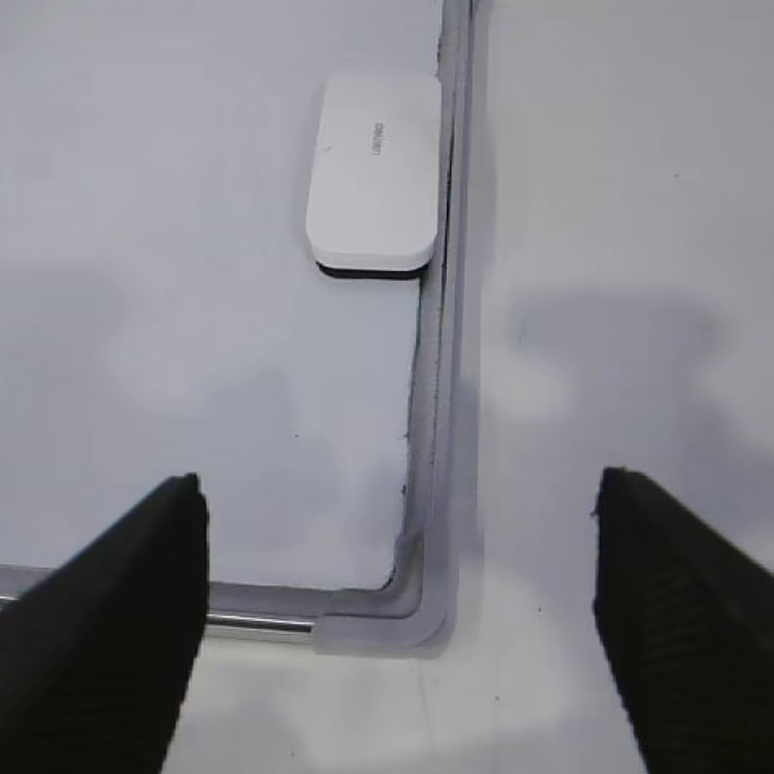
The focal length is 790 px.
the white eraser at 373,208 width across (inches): 2.4
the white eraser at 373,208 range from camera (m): 0.369
